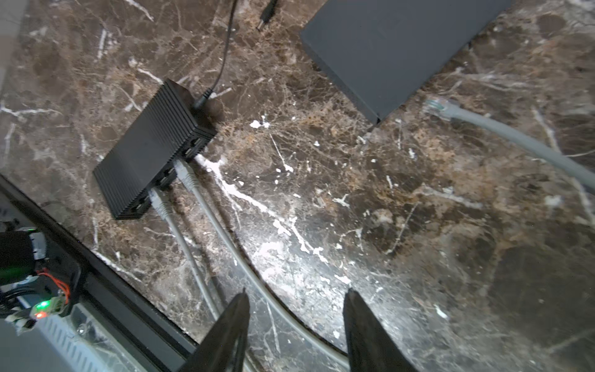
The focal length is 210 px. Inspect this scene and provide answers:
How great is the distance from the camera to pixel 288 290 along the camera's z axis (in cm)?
19.1

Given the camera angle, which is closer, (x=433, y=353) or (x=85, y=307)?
(x=433, y=353)

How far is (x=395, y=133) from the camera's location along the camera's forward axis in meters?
0.17

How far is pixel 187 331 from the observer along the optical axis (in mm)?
221

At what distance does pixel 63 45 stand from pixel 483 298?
0.58 metres

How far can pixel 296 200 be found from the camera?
0.637 ft

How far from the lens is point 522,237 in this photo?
145 mm

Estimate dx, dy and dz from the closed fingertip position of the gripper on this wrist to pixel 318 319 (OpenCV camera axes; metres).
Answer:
(0.020, 0.060, 0.087)

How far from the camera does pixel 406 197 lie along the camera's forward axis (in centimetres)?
16.8

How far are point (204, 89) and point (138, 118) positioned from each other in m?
0.07

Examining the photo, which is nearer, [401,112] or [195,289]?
[401,112]

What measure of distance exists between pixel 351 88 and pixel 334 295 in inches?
6.30

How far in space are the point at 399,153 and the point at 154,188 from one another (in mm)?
246

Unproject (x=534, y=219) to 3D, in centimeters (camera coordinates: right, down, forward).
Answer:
(16.4, 2.3, 14.4)

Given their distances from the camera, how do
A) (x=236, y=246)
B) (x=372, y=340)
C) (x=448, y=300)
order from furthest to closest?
(x=236, y=246), (x=448, y=300), (x=372, y=340)

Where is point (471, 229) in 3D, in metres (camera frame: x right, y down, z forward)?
(0.129, 0.031, 0.154)

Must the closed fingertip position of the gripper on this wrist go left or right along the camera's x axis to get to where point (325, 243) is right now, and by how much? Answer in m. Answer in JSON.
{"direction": "right", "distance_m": 0.026}

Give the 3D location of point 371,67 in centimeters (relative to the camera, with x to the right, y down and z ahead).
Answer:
(5.6, -8.3, 15.8)

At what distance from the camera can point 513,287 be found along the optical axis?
14.5cm

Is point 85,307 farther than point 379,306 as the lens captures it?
Yes

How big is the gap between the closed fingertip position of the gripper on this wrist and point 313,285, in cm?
9.8

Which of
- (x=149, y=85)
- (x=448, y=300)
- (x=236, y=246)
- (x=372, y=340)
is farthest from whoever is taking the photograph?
(x=149, y=85)

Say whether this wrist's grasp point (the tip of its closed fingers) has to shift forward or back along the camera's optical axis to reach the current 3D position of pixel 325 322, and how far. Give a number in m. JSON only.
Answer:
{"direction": "forward", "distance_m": 0.086}

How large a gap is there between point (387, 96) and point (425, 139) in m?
0.05

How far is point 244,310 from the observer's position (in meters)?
0.09

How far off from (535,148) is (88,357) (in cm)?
47.4

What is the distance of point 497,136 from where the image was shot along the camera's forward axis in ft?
0.50
